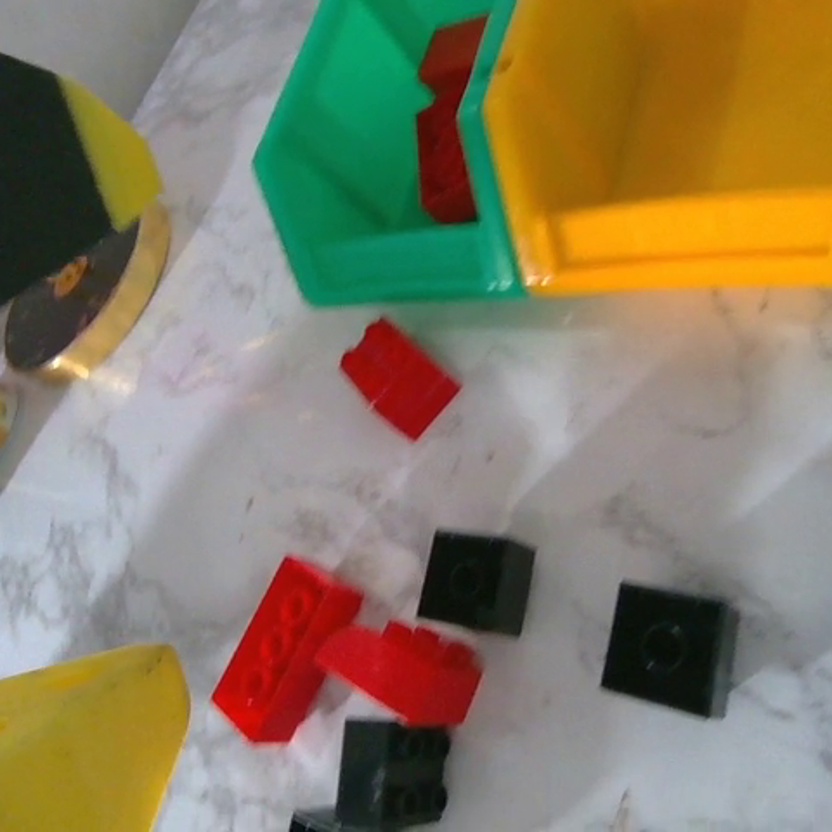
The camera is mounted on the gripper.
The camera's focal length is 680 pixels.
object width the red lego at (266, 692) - 3.6 centimeters.
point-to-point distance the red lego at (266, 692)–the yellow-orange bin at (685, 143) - 26.9 centimeters.
